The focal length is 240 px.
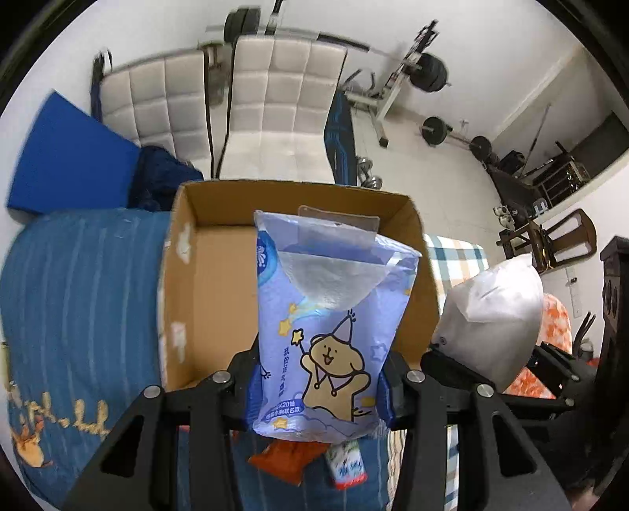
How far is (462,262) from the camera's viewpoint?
452 millimetres

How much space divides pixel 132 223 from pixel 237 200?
0.19 metres

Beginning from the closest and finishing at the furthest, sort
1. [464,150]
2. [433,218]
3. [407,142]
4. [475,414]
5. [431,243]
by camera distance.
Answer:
[475,414] → [431,243] → [433,218] → [407,142] → [464,150]

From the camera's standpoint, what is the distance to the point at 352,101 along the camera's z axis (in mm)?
1619

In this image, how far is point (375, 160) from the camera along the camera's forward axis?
149.3 cm

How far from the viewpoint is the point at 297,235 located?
0.08m

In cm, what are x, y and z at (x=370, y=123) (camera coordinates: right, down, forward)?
(44.9, -114.8, 165.5)

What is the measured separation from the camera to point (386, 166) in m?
1.51

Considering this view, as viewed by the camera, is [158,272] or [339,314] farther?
[158,272]

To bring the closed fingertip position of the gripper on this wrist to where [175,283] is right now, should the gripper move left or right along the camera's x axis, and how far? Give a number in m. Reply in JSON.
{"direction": "left", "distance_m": 0.154}

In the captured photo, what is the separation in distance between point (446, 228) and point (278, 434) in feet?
5.59

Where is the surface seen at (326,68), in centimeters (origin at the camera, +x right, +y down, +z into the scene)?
(4.1, -66.8, 61.4)

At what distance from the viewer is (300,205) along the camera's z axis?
317mm

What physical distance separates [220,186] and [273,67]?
649 mm

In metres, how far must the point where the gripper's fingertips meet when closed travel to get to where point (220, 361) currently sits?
0.22

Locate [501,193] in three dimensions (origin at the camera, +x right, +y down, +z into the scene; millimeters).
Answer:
(1963, -762, 1884)

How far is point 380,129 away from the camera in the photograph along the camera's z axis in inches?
62.72

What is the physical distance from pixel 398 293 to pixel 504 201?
270.9 centimetres

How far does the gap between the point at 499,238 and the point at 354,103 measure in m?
1.71

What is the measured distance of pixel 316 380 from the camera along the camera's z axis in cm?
8.3

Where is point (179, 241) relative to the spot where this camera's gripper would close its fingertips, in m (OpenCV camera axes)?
(-0.157, -0.065, 0.119)

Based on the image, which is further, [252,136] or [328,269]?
[252,136]

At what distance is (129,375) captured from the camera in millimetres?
237

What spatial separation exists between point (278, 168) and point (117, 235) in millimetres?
609

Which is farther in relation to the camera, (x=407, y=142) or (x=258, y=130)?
(x=407, y=142)

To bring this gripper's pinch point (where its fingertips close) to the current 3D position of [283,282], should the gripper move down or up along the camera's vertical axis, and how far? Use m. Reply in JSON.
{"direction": "up", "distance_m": 0.029}

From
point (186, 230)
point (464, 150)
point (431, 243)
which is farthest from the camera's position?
point (464, 150)
